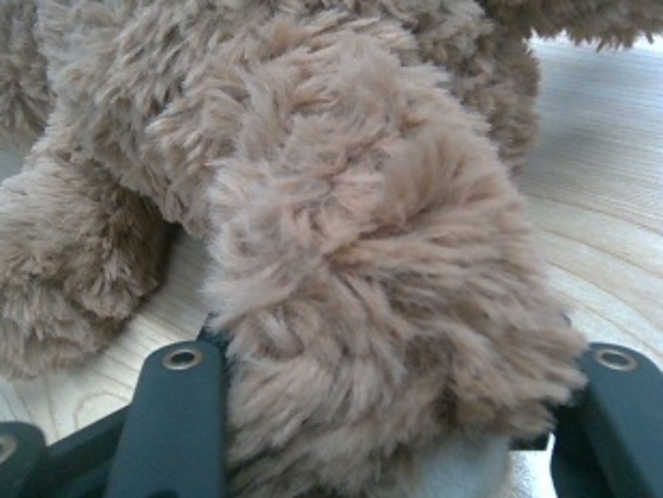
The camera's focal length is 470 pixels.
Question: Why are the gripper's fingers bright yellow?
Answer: They aren't yellow; they're dark, nearly black.

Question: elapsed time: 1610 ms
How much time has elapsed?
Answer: 1610 ms

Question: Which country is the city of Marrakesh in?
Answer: Morocco

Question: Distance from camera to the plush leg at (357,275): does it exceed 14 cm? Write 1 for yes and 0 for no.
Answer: 0

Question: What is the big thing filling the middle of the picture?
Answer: It is a furry plush toy.

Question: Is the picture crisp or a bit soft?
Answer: A bit soft

